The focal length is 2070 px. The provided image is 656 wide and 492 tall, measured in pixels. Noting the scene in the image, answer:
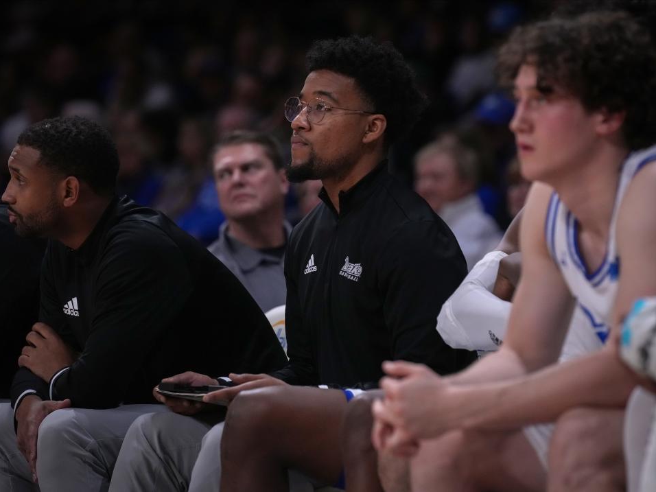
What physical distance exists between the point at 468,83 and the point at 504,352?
30.7ft

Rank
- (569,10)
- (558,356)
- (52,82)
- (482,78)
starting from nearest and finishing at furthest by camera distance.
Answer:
1. (558,356)
2. (569,10)
3. (482,78)
4. (52,82)

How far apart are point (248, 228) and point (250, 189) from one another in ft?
0.64

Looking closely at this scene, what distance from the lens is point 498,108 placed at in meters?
12.3

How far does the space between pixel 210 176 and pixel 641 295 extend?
955 centimetres

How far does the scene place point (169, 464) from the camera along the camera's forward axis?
19.9 feet

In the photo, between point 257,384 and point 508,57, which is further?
point 257,384

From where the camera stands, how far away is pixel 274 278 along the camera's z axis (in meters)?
9.10

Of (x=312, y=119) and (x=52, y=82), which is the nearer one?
(x=312, y=119)

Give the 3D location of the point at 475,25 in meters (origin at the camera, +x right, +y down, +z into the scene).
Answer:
(0.99, -1.48, 13.86)

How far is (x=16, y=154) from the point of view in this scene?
7066 mm

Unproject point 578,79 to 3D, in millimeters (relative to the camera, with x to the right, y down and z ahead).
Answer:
(503, -334, 4164)

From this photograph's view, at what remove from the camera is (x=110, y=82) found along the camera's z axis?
1801 centimetres

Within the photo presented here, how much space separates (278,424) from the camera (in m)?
5.02

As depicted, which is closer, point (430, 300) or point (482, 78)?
point (430, 300)

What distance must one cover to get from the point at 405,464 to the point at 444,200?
6.91 metres

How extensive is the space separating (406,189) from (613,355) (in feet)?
8.87

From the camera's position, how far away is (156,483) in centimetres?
602

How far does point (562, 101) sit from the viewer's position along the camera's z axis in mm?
4199

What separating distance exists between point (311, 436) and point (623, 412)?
1496 mm

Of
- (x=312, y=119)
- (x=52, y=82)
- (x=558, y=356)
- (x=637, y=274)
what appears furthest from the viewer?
(x=52, y=82)

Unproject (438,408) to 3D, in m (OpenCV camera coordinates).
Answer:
(0.21, 0.31, 3.94)

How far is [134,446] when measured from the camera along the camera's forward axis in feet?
19.6
